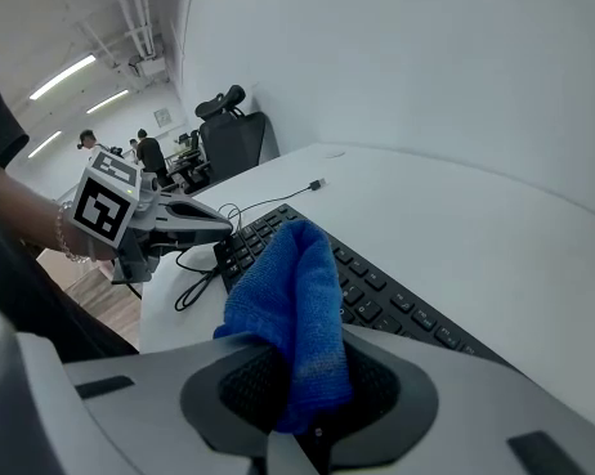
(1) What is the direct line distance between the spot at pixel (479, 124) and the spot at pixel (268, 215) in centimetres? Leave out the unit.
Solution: 37.0
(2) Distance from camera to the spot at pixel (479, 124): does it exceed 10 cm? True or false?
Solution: True.
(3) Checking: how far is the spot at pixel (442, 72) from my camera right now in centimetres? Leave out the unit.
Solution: 20.8
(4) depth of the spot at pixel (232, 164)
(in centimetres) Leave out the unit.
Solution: 97.1
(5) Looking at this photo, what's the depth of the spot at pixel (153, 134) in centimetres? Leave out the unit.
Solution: 332.8
